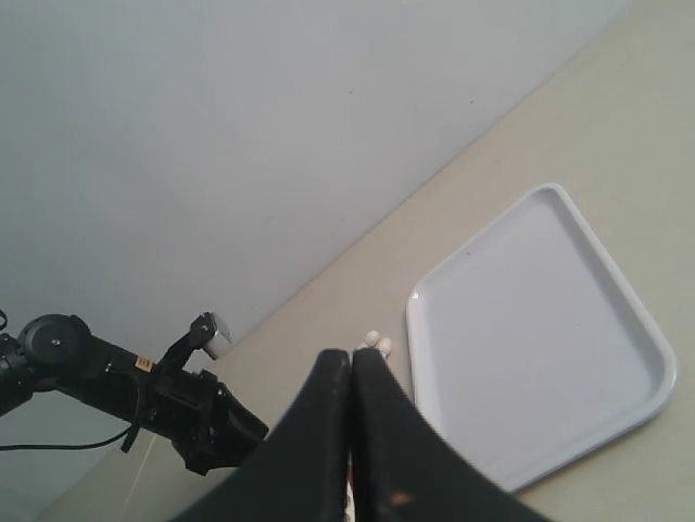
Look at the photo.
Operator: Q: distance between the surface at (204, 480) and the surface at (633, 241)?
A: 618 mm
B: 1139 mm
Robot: A
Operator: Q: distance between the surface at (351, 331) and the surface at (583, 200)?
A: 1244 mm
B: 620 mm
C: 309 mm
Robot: C
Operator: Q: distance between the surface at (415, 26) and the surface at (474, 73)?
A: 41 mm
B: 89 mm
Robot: B
